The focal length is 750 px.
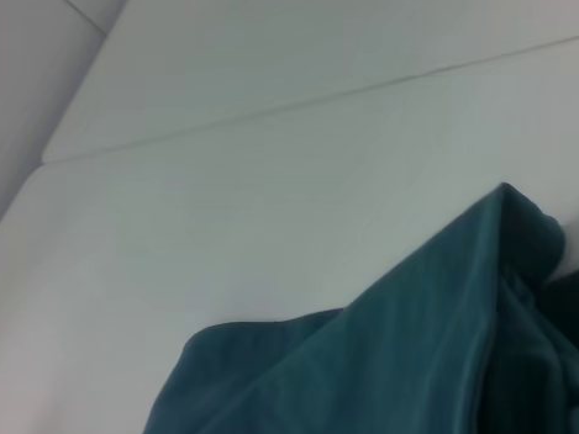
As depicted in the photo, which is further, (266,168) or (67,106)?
(67,106)

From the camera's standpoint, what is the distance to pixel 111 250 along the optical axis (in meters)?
0.660

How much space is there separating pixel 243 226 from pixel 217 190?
64 millimetres

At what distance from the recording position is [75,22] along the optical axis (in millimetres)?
1013

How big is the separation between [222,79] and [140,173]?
0.119 metres

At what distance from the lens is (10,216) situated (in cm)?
89.1

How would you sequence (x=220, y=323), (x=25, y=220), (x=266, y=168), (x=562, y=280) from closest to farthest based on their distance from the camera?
(x=562, y=280) < (x=220, y=323) < (x=266, y=168) < (x=25, y=220)

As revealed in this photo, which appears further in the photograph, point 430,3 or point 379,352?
point 430,3

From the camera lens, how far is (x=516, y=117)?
0.415m

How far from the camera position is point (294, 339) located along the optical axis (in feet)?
1.394

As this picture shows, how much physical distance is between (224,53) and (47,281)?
0.914 feet

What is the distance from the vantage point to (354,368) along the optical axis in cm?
37.8

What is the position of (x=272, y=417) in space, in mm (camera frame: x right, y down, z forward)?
(-9, 106, 397)

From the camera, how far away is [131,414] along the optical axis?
50.2cm

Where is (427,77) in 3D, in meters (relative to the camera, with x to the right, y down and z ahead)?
(0.090, -0.091, 0.489)

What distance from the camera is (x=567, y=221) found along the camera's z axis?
0.356m

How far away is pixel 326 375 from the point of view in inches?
15.25

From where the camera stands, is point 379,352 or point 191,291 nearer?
point 379,352

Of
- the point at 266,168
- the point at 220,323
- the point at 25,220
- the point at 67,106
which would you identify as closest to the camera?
the point at 220,323

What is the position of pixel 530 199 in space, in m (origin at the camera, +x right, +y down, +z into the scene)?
(0.120, -0.009, 0.378)

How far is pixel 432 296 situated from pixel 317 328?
0.075 meters

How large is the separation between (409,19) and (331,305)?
0.231 meters

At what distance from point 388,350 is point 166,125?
1.393ft
